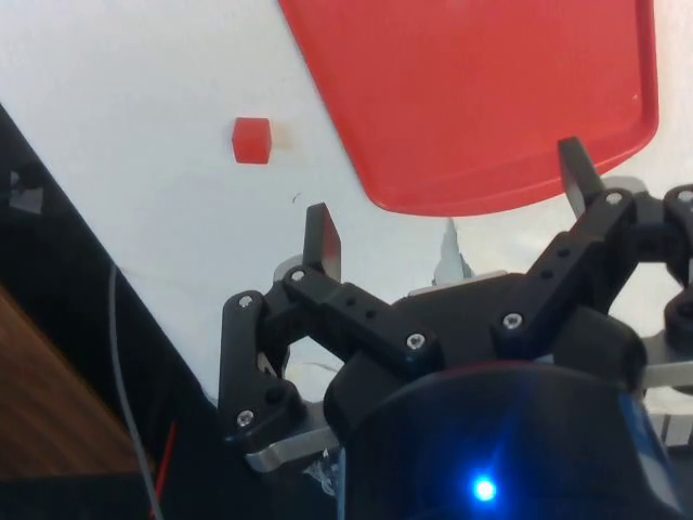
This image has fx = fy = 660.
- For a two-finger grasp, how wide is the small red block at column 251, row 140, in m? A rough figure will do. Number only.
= 0.03
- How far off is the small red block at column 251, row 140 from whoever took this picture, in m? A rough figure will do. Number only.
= 0.57
